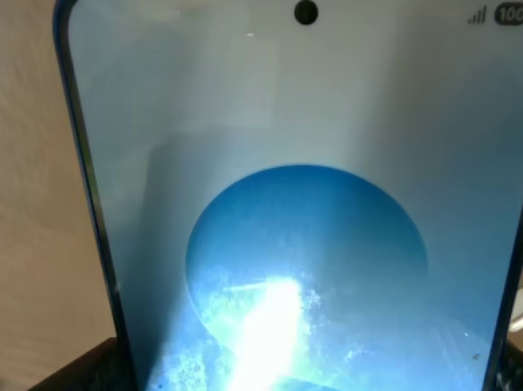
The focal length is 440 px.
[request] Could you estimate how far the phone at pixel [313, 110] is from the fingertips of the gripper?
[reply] My estimate: 57mm.
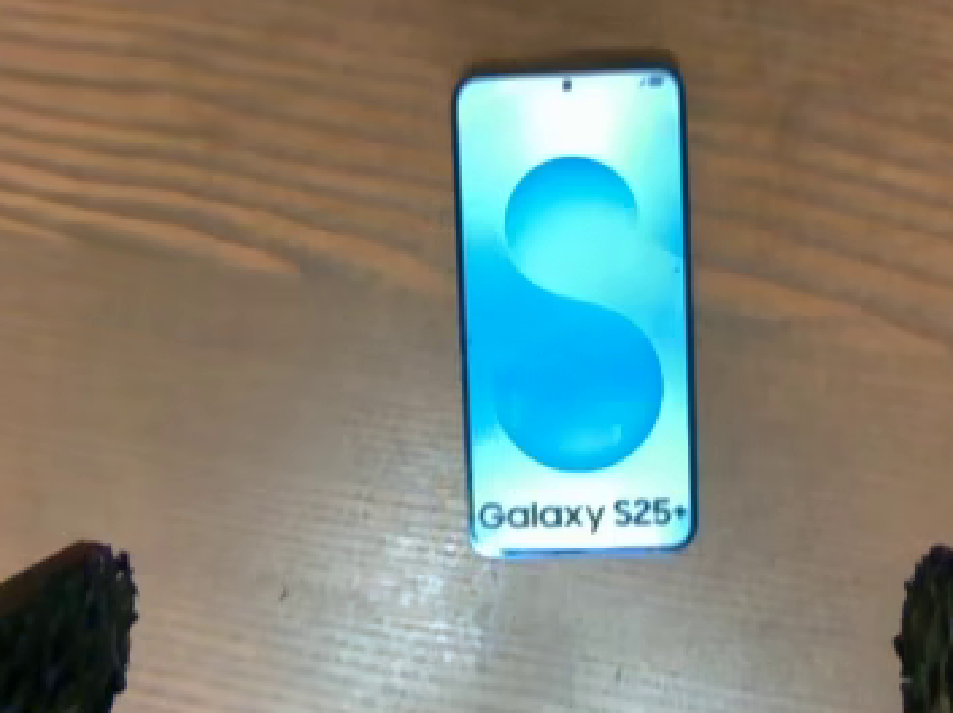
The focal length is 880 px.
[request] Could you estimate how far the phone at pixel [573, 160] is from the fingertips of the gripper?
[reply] My estimate: 201mm.
